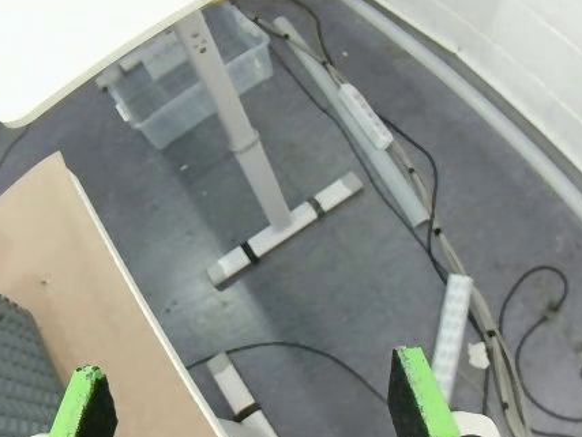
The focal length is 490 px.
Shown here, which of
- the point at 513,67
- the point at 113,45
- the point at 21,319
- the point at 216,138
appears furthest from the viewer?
the point at 216,138

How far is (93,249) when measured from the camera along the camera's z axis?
43.0cm

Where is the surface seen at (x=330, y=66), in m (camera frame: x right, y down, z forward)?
(0.139, -0.527, 1.661)

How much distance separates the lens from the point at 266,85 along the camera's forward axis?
1678 millimetres

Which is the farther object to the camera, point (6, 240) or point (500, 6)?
point (500, 6)

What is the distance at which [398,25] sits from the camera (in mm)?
1648

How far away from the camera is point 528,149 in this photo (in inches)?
53.26

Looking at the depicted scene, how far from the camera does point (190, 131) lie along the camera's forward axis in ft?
5.434

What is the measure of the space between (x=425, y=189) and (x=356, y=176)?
203mm

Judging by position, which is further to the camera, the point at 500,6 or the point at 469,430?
the point at 500,6

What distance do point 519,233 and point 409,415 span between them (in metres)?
1.302

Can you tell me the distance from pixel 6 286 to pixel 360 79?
1388 mm

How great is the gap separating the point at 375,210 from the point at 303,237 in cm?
21.7

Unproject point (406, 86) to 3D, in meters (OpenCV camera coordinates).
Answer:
(0.379, -0.434, 1.561)

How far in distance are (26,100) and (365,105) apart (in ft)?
3.681

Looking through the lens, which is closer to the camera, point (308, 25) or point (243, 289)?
point (243, 289)

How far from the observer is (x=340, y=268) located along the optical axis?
4.372ft

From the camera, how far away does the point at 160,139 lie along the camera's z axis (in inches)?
63.85

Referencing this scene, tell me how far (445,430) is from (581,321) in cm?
127.7

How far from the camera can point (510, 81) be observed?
1310mm

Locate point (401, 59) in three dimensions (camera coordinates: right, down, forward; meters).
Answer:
(0.378, -0.547, 1.617)

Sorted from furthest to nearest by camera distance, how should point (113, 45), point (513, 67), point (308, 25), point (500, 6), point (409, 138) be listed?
point (308, 25)
point (409, 138)
point (513, 67)
point (500, 6)
point (113, 45)

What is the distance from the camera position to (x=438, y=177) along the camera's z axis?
1.392 m
